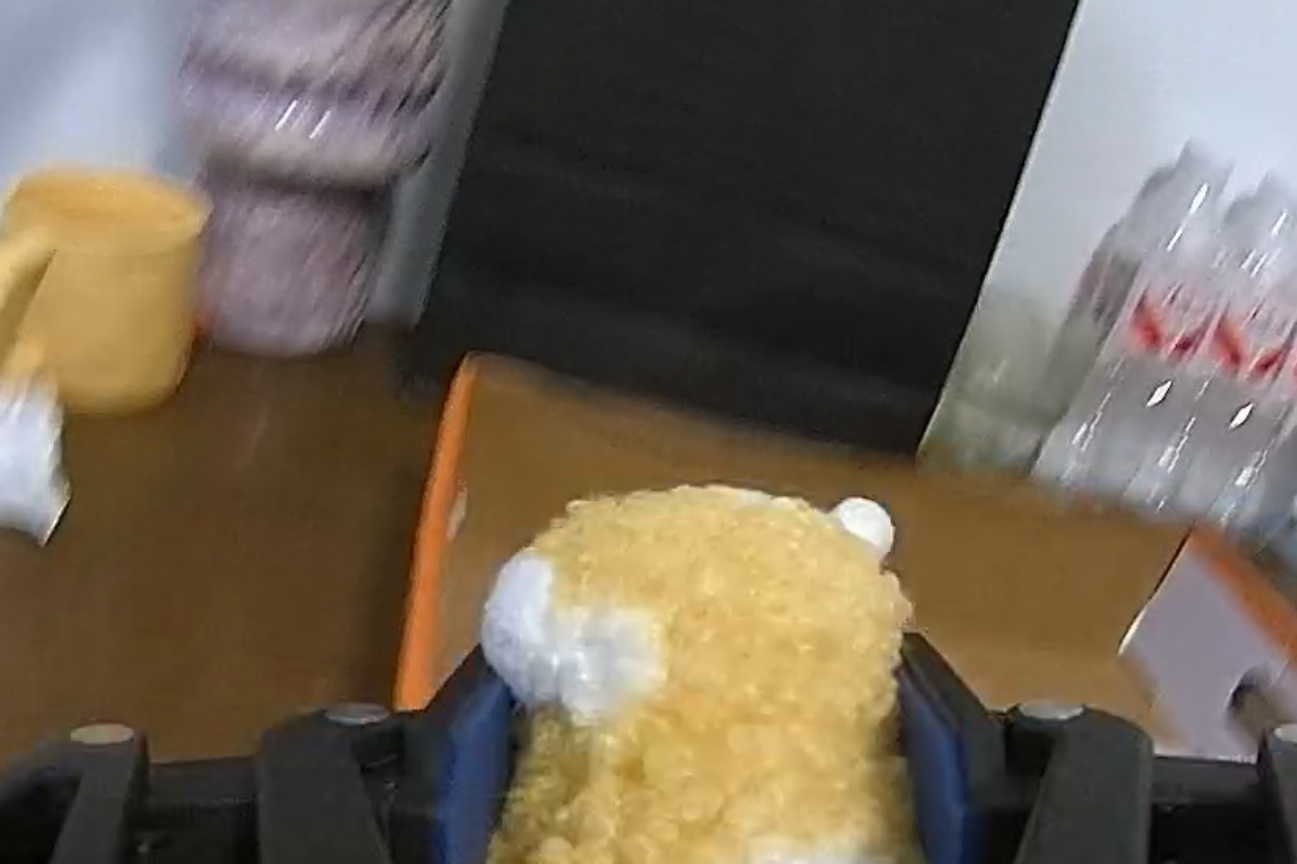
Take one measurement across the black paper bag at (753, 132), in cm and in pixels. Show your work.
Physical span ≈ 25.0 cm
Endpoints: (496, 47), (1006, 217)
Span in pixels = sqrt((1006 - 496)^2 + (217 - 47)^2) = 538 px
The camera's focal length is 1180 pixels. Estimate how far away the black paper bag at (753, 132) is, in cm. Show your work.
Depth = focal length * physical span / span in pixels = 1180 * 25.0 / 538 = 54.8 cm
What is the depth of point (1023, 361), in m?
0.678
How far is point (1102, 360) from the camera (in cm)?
65.8
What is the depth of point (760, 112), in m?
0.531
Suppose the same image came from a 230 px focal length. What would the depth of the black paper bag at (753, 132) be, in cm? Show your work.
Depth = focal length * physical span / span in pixels = 230 * 25.0 / 538 = 10.7 cm
